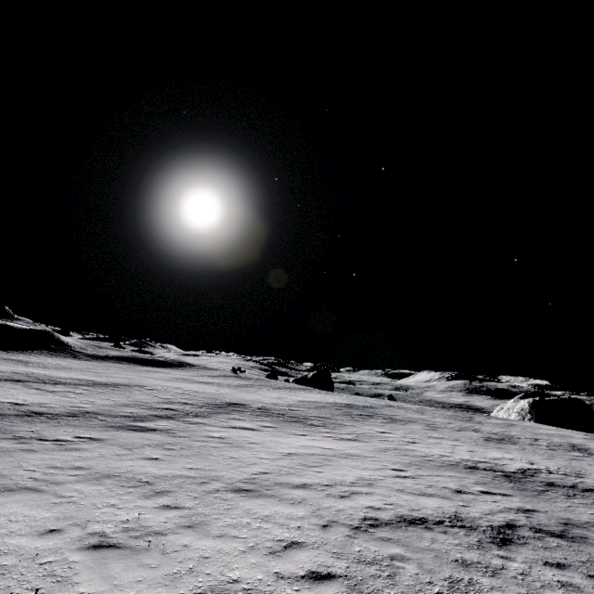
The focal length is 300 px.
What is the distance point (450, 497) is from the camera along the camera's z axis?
10.5m

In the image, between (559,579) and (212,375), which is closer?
(559,579)

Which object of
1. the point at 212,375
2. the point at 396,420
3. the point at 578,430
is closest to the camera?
the point at 396,420

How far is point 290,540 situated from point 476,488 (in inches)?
376

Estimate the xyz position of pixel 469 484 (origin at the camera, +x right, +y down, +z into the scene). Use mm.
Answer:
(7183, 7841, 12391)

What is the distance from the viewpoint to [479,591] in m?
5.54

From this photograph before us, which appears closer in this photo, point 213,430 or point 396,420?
point 213,430

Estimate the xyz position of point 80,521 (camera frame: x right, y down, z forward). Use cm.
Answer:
(-464, 480, 636)

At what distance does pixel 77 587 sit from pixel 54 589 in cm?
29

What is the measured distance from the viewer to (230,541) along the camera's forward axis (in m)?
6.20

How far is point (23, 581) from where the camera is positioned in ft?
14.8

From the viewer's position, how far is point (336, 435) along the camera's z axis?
20.1 meters

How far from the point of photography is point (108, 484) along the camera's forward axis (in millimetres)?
8359

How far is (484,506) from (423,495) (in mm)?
1977

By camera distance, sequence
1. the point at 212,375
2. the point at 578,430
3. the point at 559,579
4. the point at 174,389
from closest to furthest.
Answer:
the point at 559,579, the point at 174,389, the point at 578,430, the point at 212,375

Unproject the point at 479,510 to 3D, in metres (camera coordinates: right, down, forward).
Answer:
(5.97, 6.98, 9.73)

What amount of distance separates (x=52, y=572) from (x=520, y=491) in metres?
15.7

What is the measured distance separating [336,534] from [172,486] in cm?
490

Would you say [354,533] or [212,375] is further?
[212,375]

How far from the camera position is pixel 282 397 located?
40.1 meters

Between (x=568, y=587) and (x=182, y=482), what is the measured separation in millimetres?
9566

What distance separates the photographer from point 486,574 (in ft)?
20.1

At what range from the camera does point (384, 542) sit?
6914mm
